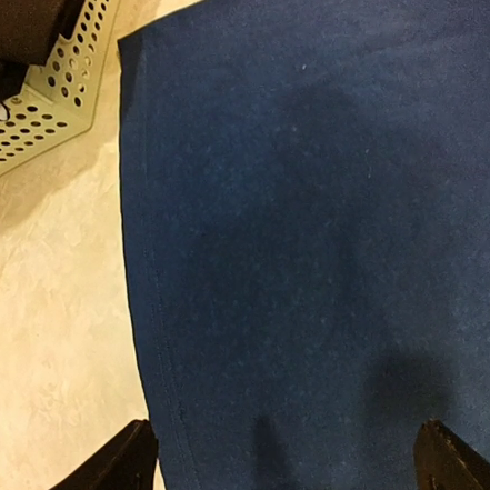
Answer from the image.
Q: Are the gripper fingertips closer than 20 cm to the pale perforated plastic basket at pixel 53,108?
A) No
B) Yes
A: A) No
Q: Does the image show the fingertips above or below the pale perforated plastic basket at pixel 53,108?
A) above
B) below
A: B) below
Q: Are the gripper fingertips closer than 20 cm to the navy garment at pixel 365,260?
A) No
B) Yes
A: B) Yes
